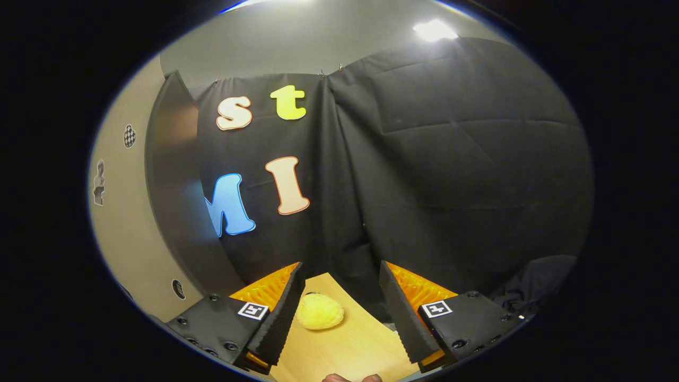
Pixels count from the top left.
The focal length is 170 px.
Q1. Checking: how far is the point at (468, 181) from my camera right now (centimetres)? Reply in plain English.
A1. Around 47.0 cm.

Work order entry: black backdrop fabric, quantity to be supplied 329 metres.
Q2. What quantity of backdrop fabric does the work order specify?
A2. 329 metres

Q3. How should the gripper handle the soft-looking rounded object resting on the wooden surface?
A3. Grasp it gently from both sides.

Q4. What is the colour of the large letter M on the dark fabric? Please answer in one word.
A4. Blue

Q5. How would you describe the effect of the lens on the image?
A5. The image shows a wide, fisheye-like circular view with black corners.

